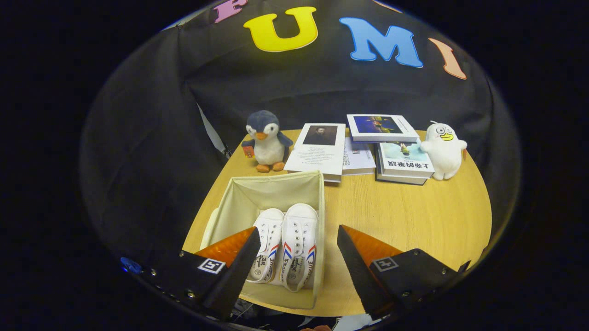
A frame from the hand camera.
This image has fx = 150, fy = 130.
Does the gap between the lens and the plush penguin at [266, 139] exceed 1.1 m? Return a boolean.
false
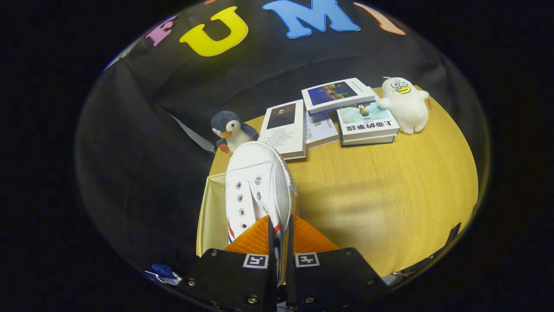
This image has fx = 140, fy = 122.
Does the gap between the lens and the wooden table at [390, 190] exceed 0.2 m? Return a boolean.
true
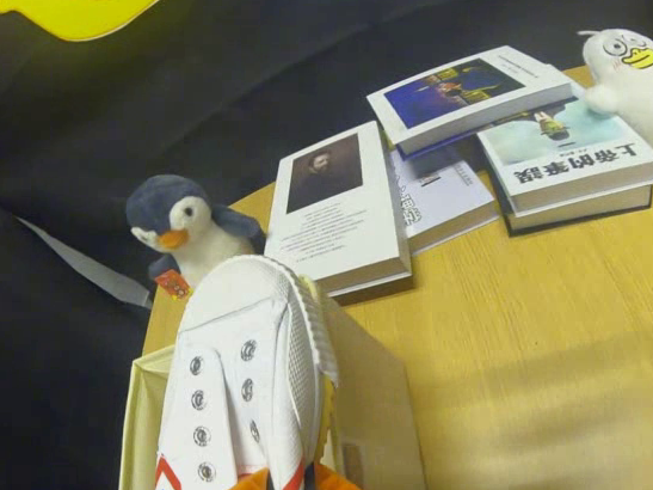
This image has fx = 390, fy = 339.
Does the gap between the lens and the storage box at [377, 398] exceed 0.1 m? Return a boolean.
true
